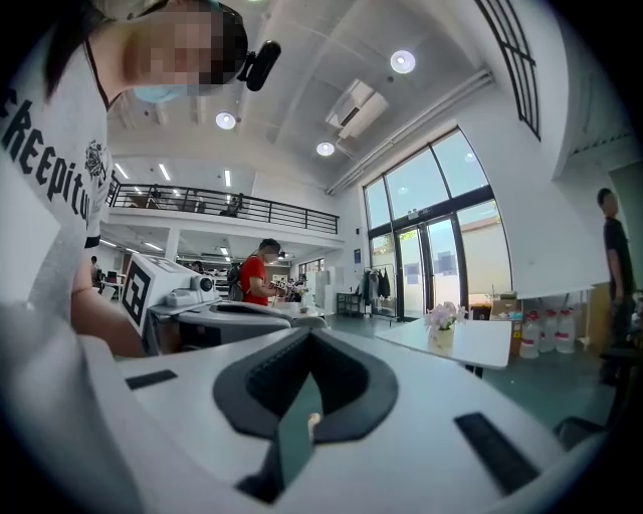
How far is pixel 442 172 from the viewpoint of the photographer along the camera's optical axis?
8.372 feet

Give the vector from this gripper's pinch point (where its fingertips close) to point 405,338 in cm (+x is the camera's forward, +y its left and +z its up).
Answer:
(59.5, -51.1, -40.7)

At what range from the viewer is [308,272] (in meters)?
6.082

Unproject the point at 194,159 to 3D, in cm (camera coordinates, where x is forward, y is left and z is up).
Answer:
(325.4, 348.7, 282.3)

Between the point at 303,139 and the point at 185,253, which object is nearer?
the point at 303,139

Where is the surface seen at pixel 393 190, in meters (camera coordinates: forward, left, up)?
(3.828, -2.251, 1.875)

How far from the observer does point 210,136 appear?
312.9 cm

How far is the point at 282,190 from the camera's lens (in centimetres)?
456.8

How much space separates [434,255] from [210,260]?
6.667m

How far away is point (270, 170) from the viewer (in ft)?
14.065

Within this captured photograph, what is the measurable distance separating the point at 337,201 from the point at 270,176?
8.448ft

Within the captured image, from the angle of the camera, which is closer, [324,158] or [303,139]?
[303,139]

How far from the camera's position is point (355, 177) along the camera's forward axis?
4461 millimetres

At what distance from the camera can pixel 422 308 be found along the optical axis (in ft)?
9.882

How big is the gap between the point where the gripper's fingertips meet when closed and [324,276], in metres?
5.659

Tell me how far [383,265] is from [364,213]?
1749 mm

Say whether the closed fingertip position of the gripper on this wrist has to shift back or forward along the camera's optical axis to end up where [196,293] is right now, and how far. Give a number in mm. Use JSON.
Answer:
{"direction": "forward", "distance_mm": 34}

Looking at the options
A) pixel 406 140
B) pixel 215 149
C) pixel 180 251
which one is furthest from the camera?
pixel 180 251

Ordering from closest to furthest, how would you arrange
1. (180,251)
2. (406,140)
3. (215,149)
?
(406,140) → (215,149) → (180,251)

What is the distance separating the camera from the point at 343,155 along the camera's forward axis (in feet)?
14.315

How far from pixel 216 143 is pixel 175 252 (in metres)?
3.263

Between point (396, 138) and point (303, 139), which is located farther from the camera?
point (303, 139)

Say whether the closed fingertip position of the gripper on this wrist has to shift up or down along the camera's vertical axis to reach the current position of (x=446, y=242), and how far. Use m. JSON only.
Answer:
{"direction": "up", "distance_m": 0.343}

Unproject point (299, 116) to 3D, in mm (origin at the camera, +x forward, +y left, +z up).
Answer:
(3180, 383, 3710)

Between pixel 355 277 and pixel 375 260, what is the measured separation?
83.5 centimetres

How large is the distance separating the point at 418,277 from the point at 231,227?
494.9 cm

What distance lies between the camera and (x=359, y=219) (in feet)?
15.003
